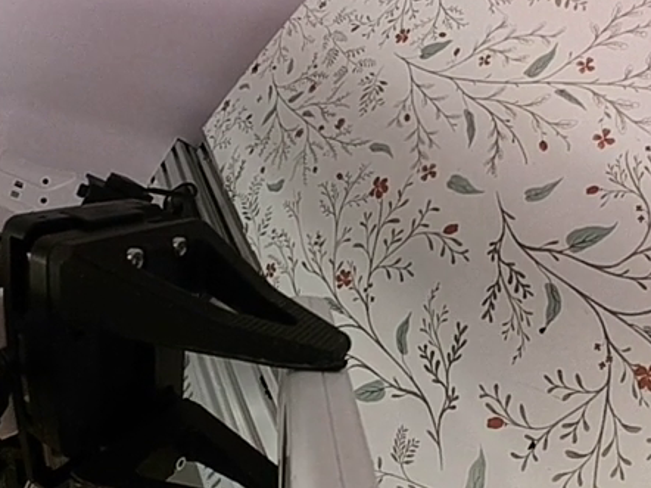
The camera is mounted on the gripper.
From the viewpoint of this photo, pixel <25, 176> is 421mm away.
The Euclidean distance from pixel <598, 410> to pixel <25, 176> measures 495mm.
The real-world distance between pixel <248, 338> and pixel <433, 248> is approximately 236mm.
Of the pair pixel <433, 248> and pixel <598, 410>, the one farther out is pixel <433, 248>.
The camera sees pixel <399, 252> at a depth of 358mm.
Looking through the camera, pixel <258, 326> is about 125mm away.
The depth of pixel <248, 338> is 124mm.
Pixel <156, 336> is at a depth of 125mm.
